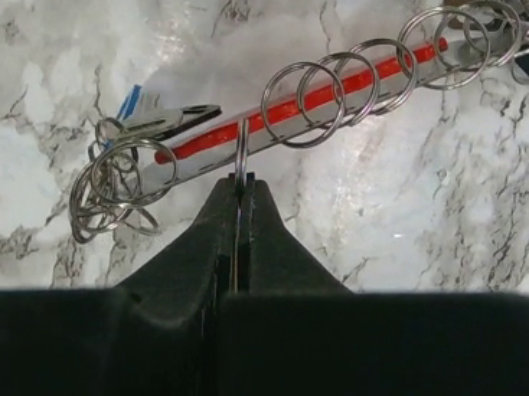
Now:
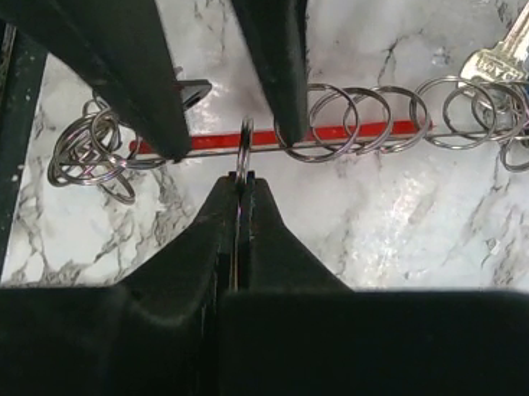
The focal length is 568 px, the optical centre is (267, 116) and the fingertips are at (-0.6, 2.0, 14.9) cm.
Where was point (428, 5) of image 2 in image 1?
out of view
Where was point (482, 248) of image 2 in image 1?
[433, 180]
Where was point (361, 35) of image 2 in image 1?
out of view
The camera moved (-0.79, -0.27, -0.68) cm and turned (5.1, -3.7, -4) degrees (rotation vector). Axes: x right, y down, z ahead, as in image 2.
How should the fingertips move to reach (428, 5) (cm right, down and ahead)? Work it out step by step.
Match in image 1: out of view, so can't triangulate
Depth by eye ~ 22.4 cm
Right of the camera = (x - centre x) * depth / focal length = (428 - 267) * 22.4 / 568 = 6.3 cm
Down from the camera = (y - centre y) * depth / focal length = (5 - 116) * 22.4 / 568 = -4.4 cm
From the fingertips = (right, down, depth) - fingertips = (6.3, -4.4, 22.4) - (-0.6, 2.0, 14.9) = (6.9, -6.4, 7.5) cm
Between the fingers? no
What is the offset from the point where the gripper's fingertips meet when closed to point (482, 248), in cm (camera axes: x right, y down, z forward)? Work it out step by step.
Match in image 1: (433, 180)
Lens distortion: small, but there's too little parallax to triangulate reliably
Depth by eye ~ 23.7 cm
Right of the camera = (x - centre x) * depth / focal length = (482 - 267) * 23.7 / 568 = 9.0 cm
Down from the camera = (y - centre y) * depth / focal length = (248 - 116) * 23.7 / 568 = 5.5 cm
From the fingertips = (right, down, depth) - fingertips = (9.0, 5.5, 23.7) - (-0.6, 2.0, 14.9) = (9.6, 3.5, 8.8) cm
Between the fingers? no
